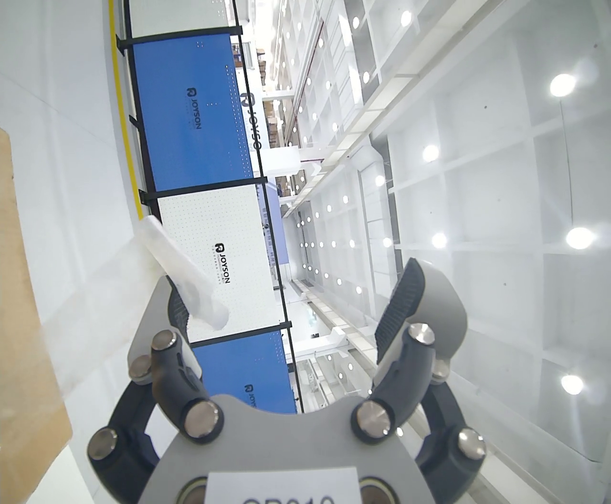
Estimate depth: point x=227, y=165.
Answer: 2.19m
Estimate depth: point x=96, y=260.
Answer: 1.41m
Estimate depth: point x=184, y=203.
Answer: 2.17m
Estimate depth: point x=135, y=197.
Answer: 1.96m
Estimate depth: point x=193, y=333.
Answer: 2.31m
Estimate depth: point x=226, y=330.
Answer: 2.36m
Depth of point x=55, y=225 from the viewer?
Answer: 1.13m
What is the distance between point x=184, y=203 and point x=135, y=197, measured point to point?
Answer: 0.39m
